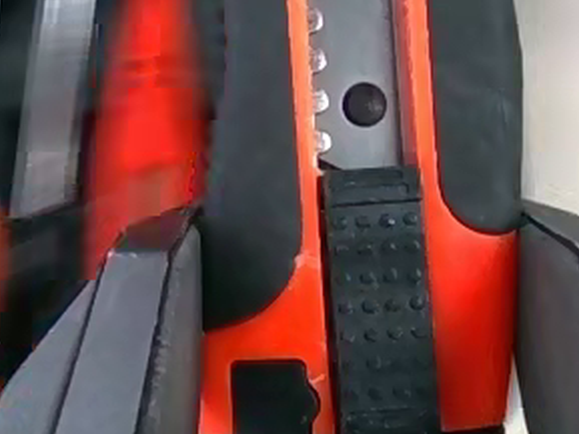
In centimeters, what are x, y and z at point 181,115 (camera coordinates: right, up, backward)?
(-2.3, 2.1, -16.4)

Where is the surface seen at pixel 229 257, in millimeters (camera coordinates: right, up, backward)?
(-8, -5, -97)

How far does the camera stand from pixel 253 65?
0.326 feet

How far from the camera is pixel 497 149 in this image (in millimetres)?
97

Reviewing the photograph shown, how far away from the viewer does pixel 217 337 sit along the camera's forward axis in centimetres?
9.8

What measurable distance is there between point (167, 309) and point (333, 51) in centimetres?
4.2

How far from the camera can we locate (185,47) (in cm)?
16.9

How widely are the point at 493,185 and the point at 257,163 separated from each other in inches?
1.14

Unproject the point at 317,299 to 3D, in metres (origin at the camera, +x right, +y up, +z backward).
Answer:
(0.003, -0.010, -0.095)

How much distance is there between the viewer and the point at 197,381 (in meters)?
0.094

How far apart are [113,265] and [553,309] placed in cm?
4.7

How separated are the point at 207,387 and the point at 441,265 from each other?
0.033 metres

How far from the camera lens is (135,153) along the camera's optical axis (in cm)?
16.0

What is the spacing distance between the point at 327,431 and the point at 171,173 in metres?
0.076

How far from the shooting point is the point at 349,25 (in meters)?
0.100

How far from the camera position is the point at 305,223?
0.315 feet

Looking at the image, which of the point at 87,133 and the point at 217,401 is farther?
the point at 87,133

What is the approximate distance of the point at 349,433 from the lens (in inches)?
3.76

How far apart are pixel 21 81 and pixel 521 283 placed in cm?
11.7

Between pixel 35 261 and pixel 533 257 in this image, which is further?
pixel 35 261
